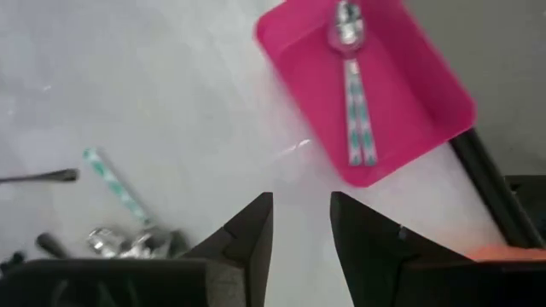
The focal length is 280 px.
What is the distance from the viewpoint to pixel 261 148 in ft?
1.047

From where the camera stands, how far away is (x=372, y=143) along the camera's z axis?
29.0cm

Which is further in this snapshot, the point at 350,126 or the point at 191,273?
the point at 350,126

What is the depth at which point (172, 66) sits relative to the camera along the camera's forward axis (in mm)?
342

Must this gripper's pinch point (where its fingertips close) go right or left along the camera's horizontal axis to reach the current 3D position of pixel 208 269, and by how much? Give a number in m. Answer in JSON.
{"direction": "left", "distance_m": 0.019}

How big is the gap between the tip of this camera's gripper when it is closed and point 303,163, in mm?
204

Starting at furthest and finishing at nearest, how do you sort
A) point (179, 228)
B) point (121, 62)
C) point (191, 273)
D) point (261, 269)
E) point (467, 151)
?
1. point (121, 62)
2. point (179, 228)
3. point (467, 151)
4. point (261, 269)
5. point (191, 273)

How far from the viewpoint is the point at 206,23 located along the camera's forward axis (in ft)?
1.117

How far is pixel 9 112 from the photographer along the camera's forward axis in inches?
14.57

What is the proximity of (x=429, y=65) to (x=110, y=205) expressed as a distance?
38.5 cm

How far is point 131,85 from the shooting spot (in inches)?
13.72

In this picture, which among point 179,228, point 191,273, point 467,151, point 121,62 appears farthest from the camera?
point 121,62

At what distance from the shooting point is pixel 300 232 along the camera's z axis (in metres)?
0.306

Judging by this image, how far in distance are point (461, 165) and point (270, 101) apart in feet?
0.716

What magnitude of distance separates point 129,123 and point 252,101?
159 mm

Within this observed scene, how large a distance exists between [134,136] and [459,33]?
0.517m

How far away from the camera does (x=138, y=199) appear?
336 mm

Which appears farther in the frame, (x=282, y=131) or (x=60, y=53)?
(x=60, y=53)

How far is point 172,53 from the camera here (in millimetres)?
344

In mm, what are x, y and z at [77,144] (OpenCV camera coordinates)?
(-255, -14, 353)

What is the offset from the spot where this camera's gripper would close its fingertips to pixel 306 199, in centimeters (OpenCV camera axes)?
(2.6, 3.0, 19.9)

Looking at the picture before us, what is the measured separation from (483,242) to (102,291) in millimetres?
346

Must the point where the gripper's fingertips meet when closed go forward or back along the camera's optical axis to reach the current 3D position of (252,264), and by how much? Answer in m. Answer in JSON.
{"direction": "back", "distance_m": 0.048}

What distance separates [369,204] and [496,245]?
12.9 centimetres

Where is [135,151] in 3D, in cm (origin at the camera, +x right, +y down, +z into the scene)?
(-17.3, -0.5, 34.1)

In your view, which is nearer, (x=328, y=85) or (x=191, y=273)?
(x=191, y=273)

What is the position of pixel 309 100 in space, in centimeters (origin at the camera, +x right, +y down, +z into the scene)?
(4.0, -6.2, 31.1)
